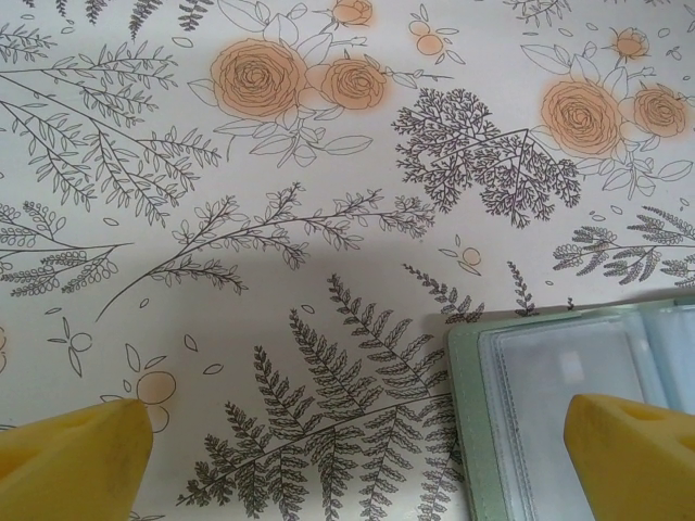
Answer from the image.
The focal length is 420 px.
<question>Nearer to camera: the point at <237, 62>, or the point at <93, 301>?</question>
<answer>point at <93, 301></answer>
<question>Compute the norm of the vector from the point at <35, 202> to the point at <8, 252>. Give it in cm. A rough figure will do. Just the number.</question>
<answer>2</answer>
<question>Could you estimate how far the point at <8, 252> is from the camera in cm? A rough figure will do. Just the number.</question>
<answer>15</answer>
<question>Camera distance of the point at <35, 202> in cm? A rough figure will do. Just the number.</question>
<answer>15</answer>
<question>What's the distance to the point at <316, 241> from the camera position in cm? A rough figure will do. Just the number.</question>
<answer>16</answer>
